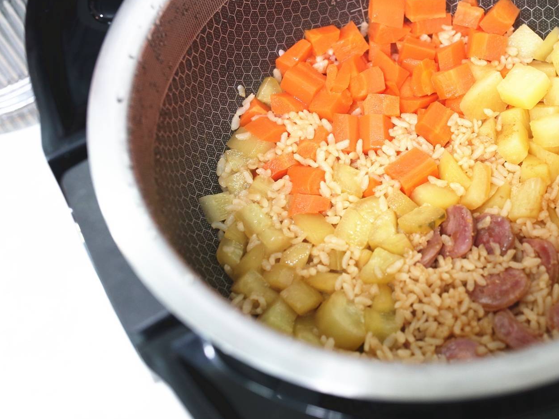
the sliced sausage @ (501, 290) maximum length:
0.02 m
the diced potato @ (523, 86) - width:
0.02 m
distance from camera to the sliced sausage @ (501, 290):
0.29 m
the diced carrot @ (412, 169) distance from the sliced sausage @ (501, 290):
0.06 m
